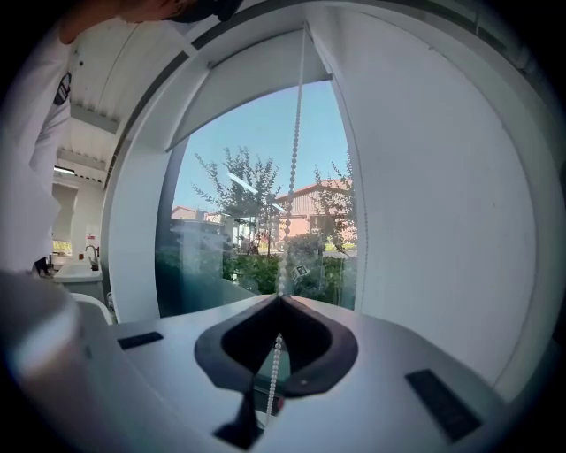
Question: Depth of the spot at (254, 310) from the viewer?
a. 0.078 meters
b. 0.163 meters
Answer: a.

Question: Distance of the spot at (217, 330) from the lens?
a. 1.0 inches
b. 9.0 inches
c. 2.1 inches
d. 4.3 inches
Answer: c.

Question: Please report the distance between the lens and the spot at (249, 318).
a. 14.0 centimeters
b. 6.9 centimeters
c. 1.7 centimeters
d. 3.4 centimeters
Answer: b.

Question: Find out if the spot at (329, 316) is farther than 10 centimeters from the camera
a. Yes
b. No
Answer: b.

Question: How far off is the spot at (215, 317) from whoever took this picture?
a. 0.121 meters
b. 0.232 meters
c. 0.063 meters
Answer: c.

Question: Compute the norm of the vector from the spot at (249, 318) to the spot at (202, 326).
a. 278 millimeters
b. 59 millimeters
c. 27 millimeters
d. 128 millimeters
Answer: c.

